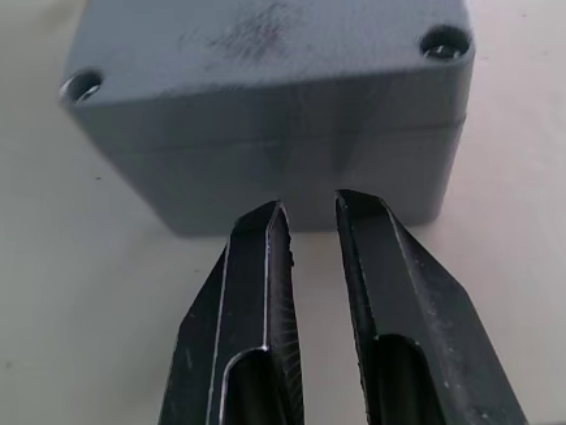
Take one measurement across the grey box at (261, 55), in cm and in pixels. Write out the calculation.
Real size ≈ 7.1 cm
Opposite edges: (70, 55), (472, 55)
Size in the image = 472 - 70 = 402 px
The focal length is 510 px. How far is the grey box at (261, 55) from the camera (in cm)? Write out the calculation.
Distance from the camera = focal length · real size / size in the image = 510 · 7.1 / 402 = 9.0 cm
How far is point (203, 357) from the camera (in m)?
0.064
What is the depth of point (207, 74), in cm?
8.5
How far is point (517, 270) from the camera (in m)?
0.117
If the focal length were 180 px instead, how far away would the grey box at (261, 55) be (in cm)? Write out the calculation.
Distance from the camera = focal length · real size / size in the image = 180 · 7.1 / 402 = 3.2 cm
